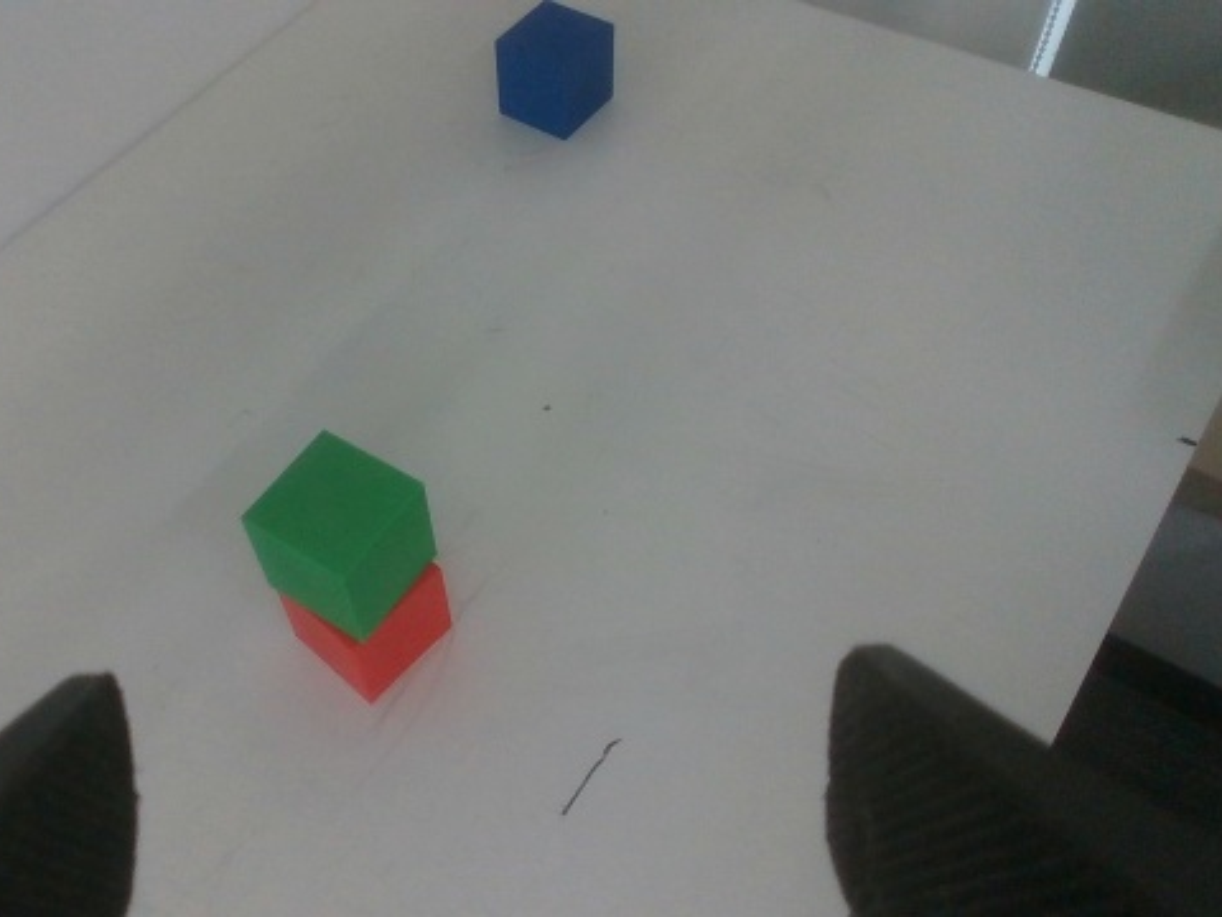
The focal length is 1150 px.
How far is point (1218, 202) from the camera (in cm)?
61.3
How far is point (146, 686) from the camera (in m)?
0.541
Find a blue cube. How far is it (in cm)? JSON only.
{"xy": [556, 49], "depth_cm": 70.6}
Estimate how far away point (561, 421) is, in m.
0.596
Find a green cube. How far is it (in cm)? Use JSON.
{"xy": [339, 531], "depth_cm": 42.0}
